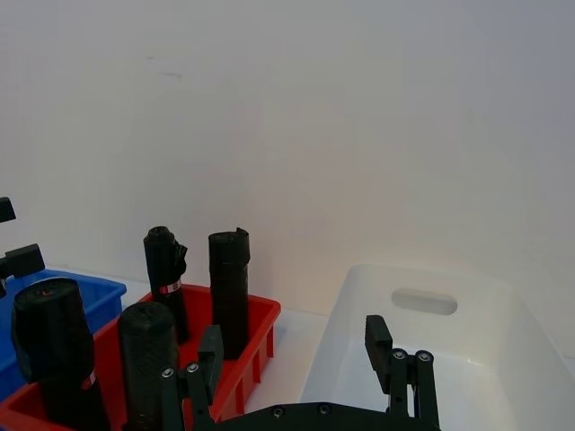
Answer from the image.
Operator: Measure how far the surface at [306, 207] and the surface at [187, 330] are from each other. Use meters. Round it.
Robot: 0.24 m
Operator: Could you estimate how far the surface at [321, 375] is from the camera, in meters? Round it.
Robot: 0.33 m
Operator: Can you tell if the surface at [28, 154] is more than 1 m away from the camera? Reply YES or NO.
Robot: NO
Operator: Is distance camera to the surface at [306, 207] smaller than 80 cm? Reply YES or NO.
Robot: YES
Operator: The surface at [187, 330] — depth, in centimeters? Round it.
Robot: 48 cm
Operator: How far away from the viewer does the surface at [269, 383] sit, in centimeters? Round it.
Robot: 43 cm
